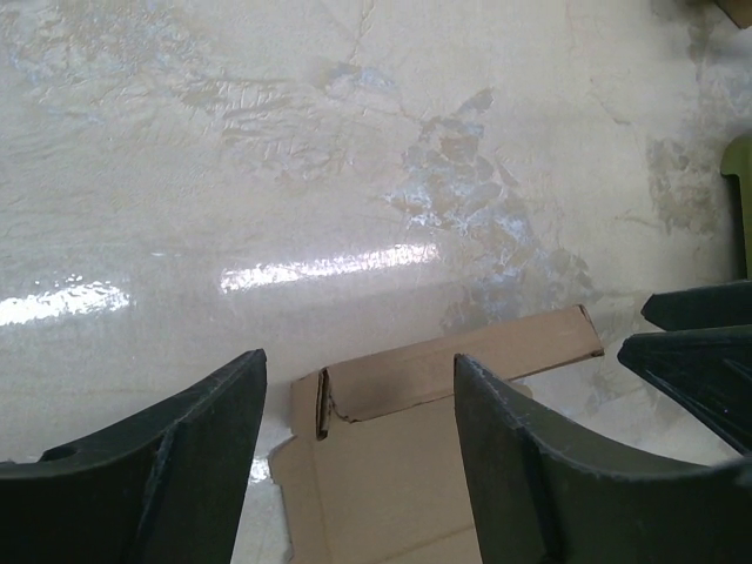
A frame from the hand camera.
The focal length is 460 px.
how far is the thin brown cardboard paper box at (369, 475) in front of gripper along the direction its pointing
0.011 meters
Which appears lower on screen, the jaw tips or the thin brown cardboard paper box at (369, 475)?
the thin brown cardboard paper box at (369, 475)
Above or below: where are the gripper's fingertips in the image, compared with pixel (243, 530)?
above
